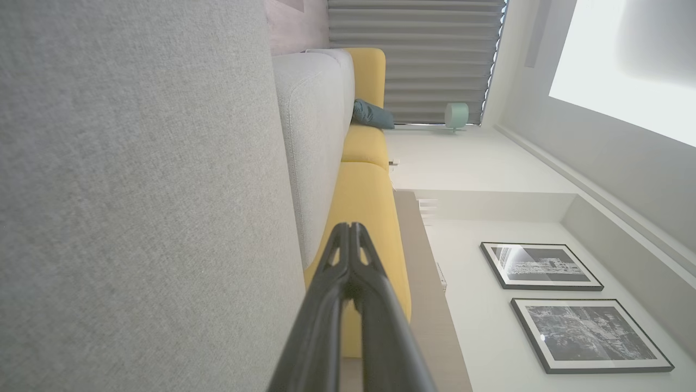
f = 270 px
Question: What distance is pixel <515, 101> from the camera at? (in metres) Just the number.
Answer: 3.25

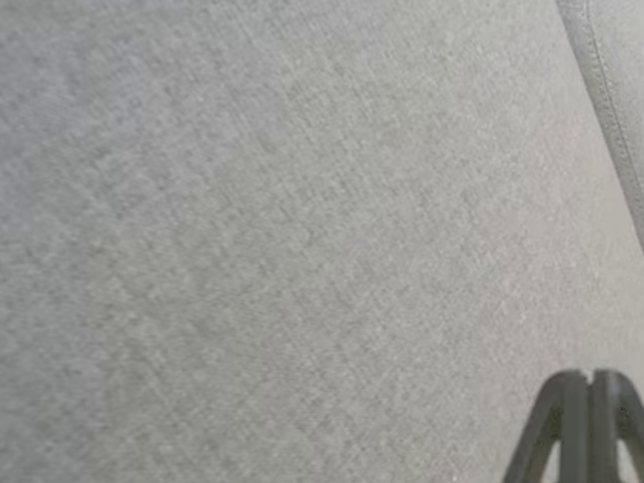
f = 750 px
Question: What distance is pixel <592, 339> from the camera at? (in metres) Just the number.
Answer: 0.30

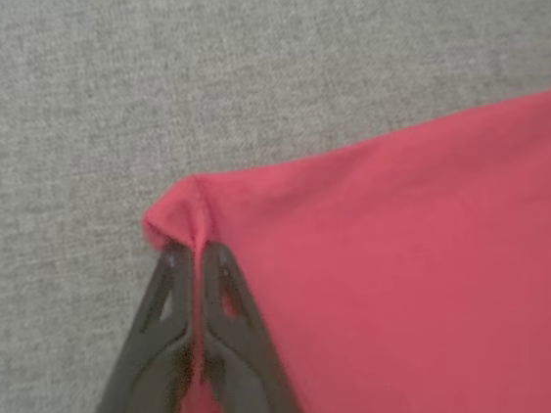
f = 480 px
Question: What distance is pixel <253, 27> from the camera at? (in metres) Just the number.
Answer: 0.12

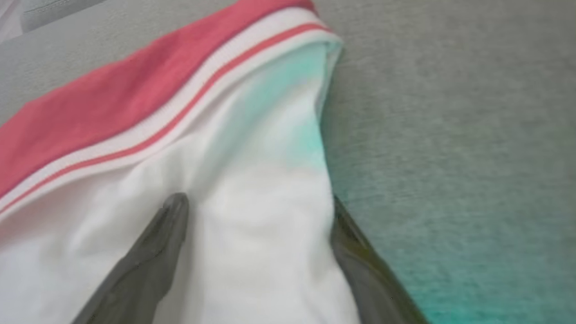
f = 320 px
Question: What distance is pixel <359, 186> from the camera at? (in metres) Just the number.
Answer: 0.10

